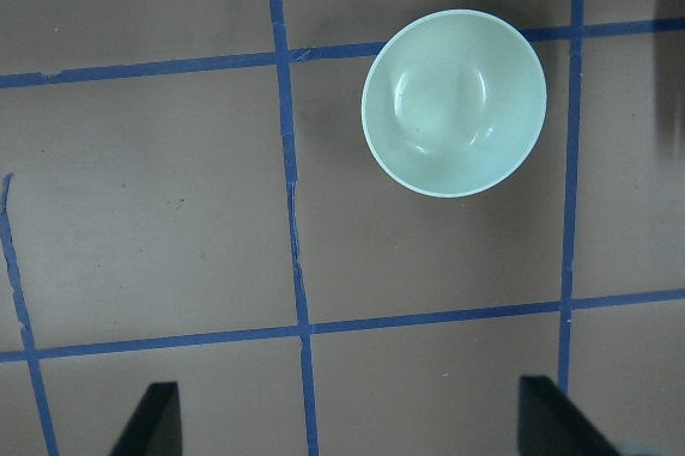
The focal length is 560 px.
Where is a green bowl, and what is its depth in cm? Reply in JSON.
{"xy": [454, 107], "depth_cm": 45.5}
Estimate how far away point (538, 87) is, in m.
0.406
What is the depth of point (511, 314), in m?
0.508
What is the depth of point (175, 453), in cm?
14.0
